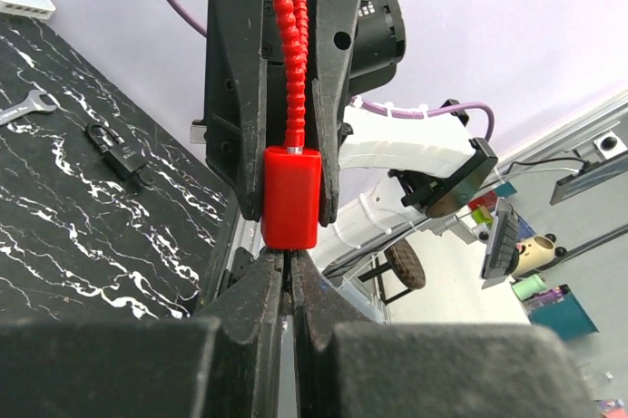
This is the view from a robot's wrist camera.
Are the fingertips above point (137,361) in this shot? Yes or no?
Yes.
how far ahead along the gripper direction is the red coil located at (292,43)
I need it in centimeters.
2.5
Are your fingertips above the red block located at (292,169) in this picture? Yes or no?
No.
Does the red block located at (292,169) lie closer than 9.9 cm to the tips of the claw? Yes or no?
Yes.
